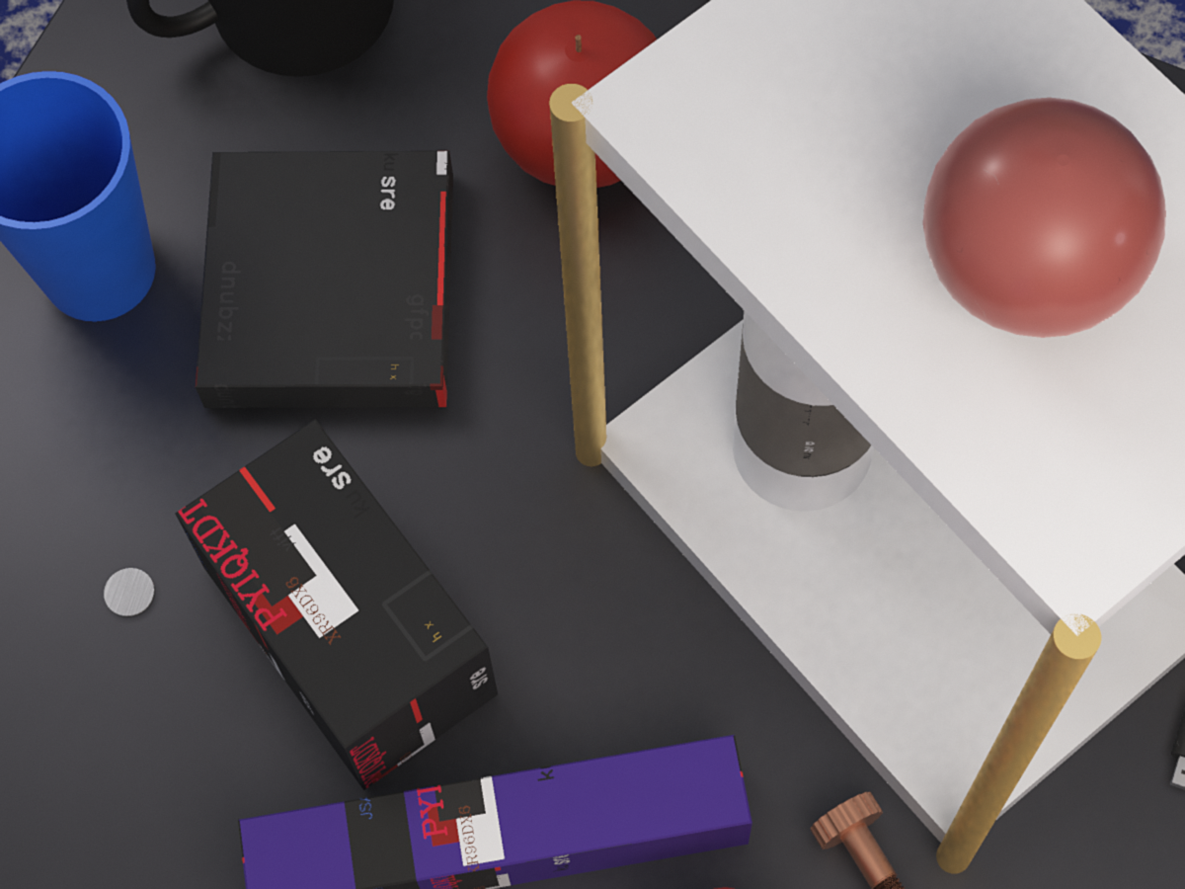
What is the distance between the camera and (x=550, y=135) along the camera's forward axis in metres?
1.03

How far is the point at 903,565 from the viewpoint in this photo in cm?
99.6

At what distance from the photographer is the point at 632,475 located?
3.327 feet

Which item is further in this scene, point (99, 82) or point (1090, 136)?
point (99, 82)

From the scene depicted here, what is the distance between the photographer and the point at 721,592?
1005 mm

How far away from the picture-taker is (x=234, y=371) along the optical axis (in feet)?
3.37

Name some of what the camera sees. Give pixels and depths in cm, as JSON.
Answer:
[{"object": "box", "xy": [510, 825], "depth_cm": 93.6}, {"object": "ball", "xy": [1045, 217], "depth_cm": 66.5}]

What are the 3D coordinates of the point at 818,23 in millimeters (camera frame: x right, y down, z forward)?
(73, -136, 767)

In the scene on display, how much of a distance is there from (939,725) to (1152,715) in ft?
0.30

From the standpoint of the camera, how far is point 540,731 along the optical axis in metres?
0.99

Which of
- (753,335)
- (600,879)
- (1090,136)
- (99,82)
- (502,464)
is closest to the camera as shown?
(1090,136)

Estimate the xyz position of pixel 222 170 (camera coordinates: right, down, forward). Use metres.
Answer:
(-0.166, -0.123, 1.065)

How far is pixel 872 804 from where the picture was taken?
0.95 m

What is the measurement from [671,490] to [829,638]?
9.3 centimetres

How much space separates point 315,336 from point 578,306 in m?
0.19

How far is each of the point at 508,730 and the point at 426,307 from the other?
18.9 centimetres

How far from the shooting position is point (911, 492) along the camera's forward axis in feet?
3.31

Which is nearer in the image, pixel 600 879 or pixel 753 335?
pixel 753 335
